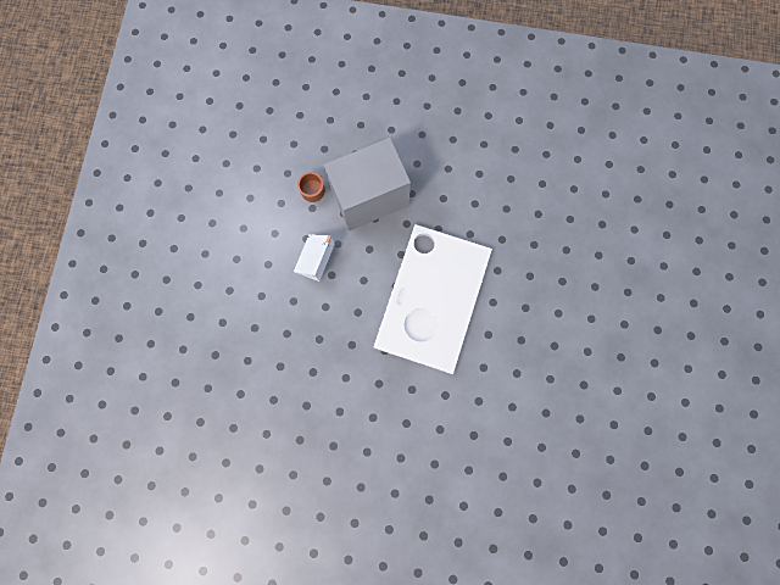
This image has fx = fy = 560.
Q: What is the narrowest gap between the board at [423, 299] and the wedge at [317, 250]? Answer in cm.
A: 8.5cm
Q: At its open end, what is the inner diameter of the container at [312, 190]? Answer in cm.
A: 2.6cm
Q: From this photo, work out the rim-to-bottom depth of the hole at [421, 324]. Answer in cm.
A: 0.8cm
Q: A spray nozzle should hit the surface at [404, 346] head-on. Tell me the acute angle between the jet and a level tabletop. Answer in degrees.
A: 90 deg
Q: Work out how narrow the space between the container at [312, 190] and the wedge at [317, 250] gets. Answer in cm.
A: 4.1cm
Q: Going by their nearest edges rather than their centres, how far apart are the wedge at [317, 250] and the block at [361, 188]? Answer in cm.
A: 2.4cm
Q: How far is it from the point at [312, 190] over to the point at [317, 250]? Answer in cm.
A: 8.5cm
